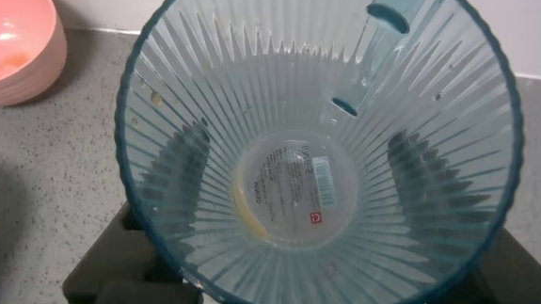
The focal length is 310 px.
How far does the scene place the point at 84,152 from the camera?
1.075 ft

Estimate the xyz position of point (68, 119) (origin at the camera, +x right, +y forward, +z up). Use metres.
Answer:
(-0.228, 0.342, 0.037)

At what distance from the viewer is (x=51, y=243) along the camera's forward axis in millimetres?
289

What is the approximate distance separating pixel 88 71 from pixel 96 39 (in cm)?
5.1

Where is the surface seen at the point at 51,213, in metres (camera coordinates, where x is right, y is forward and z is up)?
(-0.218, 0.300, -0.061)

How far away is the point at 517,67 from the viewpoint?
41.8 cm

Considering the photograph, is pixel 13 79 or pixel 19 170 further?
pixel 19 170

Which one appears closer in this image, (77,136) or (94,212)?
(94,212)

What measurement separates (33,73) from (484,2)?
484 millimetres

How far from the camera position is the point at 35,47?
36.4 centimetres

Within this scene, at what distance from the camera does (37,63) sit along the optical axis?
0.293 meters

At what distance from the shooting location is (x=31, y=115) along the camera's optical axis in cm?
33.9

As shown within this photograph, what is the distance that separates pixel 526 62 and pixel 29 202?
622 millimetres

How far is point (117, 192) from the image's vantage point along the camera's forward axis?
313mm

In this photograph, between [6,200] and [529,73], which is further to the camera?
[529,73]

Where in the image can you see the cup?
[315,150]

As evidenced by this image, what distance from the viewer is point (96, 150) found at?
330 mm

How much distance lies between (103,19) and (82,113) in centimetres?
13.0
